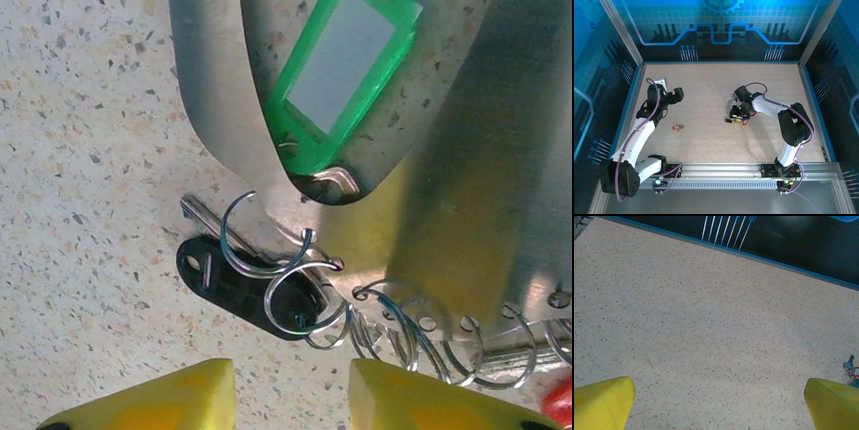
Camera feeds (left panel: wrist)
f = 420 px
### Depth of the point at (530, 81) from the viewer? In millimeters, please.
Around 81 mm.

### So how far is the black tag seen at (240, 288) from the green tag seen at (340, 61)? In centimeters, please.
Around 7.0 cm.

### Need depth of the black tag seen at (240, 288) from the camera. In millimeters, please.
Around 126 mm.

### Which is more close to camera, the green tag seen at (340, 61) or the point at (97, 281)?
The green tag seen at (340, 61).

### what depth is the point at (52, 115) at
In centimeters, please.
Around 13.6 cm.

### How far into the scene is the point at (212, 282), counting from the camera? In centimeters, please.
Around 13.0 cm.

